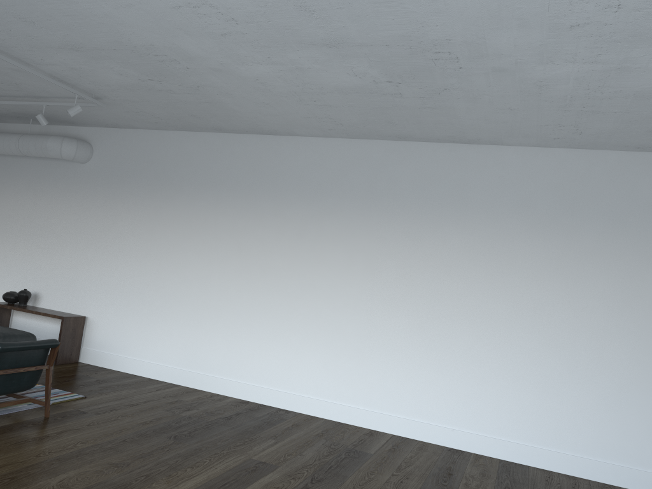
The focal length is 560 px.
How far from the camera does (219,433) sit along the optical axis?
5270mm

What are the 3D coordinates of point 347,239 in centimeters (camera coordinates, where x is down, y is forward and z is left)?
(-6, 650, -25)

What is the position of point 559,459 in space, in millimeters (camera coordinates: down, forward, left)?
(2099, 5515, -2285)

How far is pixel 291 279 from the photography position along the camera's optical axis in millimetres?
6686

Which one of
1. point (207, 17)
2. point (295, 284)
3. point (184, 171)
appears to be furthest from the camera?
point (184, 171)

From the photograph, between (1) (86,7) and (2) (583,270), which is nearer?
(1) (86,7)

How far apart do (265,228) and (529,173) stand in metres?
3.07

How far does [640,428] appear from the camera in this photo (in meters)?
5.33

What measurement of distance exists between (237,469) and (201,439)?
0.74 m

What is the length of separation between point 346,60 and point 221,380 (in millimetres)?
4230

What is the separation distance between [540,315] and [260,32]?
3.86 m

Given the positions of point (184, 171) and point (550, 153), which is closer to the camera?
point (550, 153)

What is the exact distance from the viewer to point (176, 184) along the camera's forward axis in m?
7.37

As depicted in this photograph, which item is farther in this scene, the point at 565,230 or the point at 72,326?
the point at 72,326

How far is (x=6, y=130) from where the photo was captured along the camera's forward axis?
8.51 meters

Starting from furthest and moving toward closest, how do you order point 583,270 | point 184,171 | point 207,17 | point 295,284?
1. point 184,171
2. point 295,284
3. point 583,270
4. point 207,17

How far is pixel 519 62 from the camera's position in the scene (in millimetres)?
3905

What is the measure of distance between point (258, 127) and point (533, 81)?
341 cm

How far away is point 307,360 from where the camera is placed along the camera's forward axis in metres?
6.51

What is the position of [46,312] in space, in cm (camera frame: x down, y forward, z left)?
(90, 738, 366)

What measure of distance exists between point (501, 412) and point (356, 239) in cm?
240

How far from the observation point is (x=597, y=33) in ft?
11.0

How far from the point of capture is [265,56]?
14.6 ft
